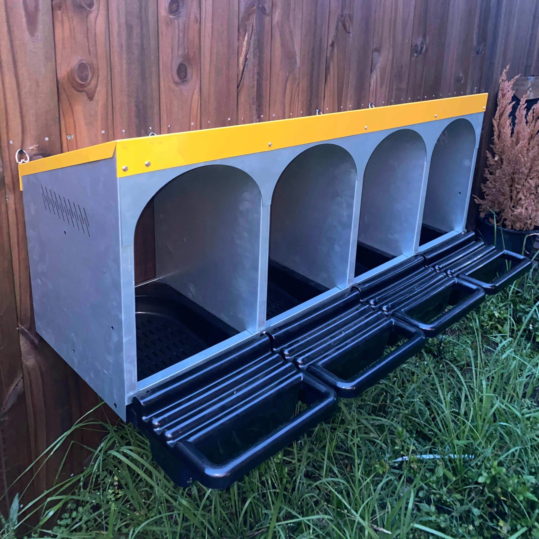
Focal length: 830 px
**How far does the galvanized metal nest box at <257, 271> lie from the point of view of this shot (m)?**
1.59

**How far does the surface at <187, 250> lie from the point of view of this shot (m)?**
1.79

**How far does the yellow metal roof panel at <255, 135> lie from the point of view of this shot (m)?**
1.48

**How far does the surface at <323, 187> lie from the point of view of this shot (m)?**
1.82

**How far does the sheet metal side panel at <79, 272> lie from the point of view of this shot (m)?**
1.48

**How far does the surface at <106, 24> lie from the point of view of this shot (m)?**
1.53

